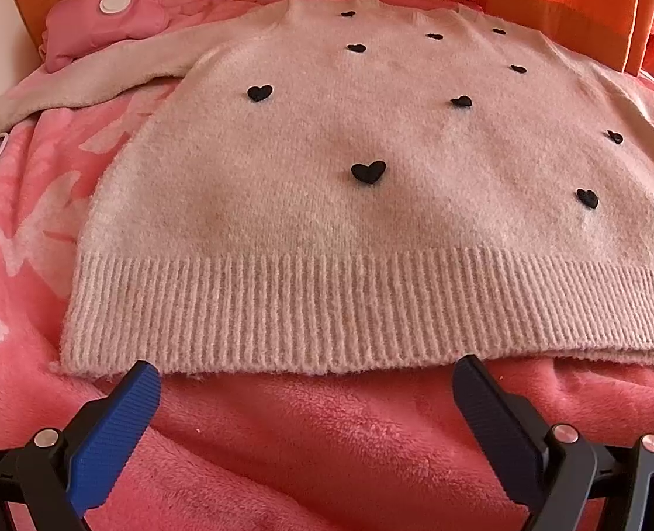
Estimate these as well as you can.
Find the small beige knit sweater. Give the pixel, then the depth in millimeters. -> column 363, row 226, 189 millimetres
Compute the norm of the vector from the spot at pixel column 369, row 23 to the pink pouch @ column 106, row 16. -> 399 millimetres
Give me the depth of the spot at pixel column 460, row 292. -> 166 millimetres
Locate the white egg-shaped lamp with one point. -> not visible
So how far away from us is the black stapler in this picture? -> black stapler not found
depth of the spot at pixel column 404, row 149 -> 224 millimetres
